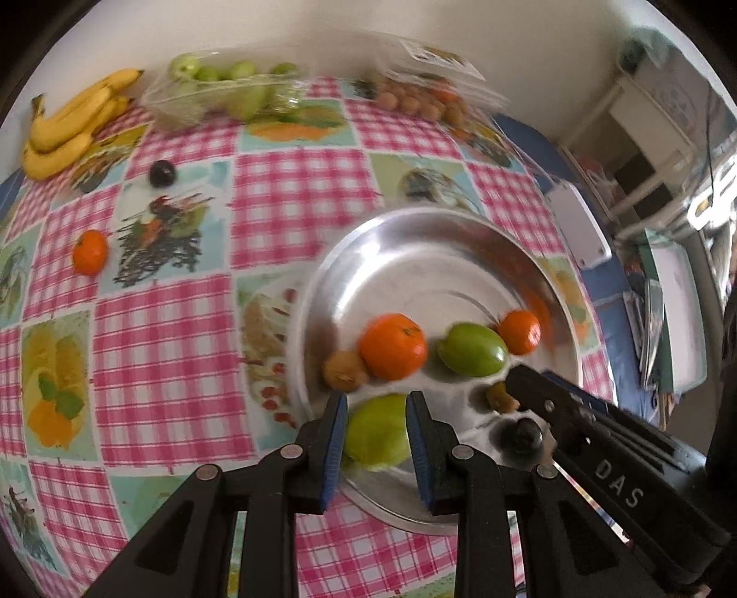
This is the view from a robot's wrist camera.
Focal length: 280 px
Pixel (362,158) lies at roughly 24.0 cm from the camera.
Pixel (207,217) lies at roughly 18.4 cm from the camera.
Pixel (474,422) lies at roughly 19.2 cm from the camera.
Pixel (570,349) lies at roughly 20.5 cm from the camera.
